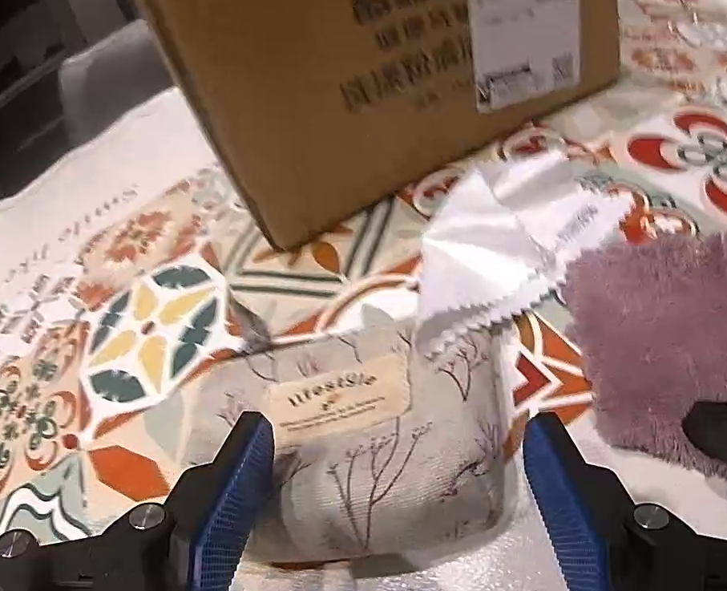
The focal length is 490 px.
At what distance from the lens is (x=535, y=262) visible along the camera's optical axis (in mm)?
170

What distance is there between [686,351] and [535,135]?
0.15 metres

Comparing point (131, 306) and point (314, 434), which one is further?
point (131, 306)

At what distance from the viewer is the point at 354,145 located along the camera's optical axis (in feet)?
0.66

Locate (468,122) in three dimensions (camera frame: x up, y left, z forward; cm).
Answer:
(8.3, -4.9, 22.1)

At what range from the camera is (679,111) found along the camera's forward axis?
0.714 feet

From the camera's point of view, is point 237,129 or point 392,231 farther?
point 392,231

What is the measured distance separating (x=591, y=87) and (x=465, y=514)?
244 millimetres

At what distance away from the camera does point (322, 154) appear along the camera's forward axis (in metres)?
0.20

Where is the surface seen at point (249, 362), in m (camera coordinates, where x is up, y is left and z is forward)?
(-0.023, 0.040, 0.168)

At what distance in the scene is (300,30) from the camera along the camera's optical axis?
162 millimetres

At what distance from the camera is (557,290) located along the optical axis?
16.2 cm

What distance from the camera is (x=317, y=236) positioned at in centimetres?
22.5

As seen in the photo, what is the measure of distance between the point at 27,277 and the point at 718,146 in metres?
0.46

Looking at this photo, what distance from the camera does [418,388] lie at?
0.13m

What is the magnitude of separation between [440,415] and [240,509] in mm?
51

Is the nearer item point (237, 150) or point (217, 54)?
point (217, 54)
